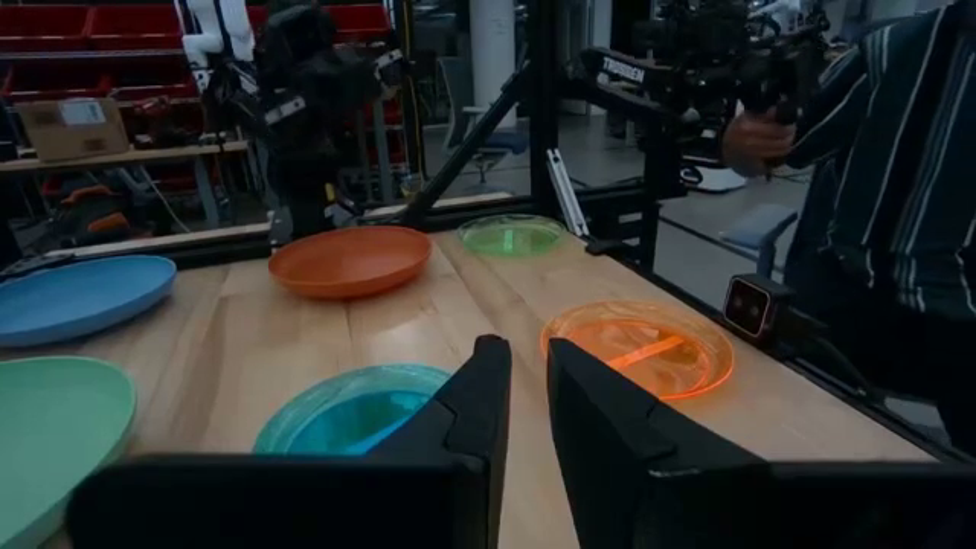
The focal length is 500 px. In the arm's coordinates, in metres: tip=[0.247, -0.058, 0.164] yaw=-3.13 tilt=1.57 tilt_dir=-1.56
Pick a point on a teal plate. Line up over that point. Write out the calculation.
Teal plate: pixel (66, 394)
Going straight down, the gripper lands: below the image
Offset right in the image ≈ -0.352 m
Offset up in the image ≈ 0.229 m
Image right, in the arm's axes = (cos(yaw), sin(yaw)) = (cos(-3.13), sin(-3.13)) = (-1.000, -0.012)
Image up, in the arm's axes = (-sin(yaw), cos(yaw)) = (0.012, -1.000)
Move = offset right * image right + offset up * image up = -0.352 * (-1.000, -0.012) + 0.229 * (0.012, -1.000) = (0.355, -0.225) m
New position = tip + move = (0.247, -0.058) + (0.355, -0.225) = (0.602, -0.283) m
Distance to move = sqrt(0.355^2 + (-0.225)^2) = 0.420 m
Lined up already (within 0.02 m)? 0.420 >= 0.02, so no
